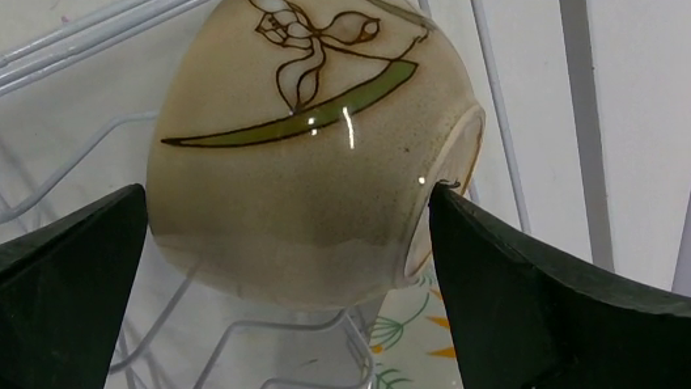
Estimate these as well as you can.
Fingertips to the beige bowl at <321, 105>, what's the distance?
3.9cm

